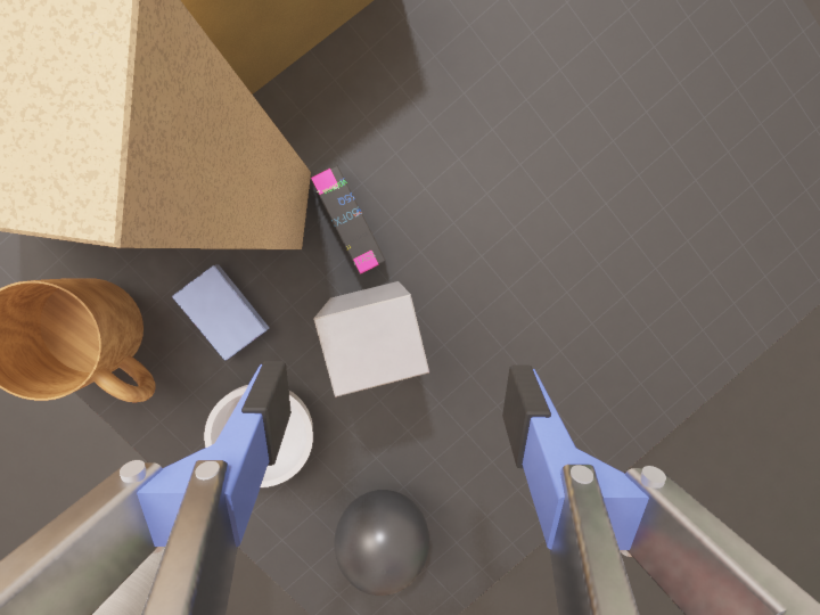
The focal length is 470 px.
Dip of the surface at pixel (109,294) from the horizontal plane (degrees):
88
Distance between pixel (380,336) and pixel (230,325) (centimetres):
14
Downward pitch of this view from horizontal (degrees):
82
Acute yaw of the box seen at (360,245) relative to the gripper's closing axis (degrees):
62
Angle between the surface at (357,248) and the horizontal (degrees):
0
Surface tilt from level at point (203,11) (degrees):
90
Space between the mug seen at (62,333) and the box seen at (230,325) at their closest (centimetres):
3
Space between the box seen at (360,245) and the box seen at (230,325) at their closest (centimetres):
8
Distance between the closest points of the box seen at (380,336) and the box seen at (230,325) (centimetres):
5
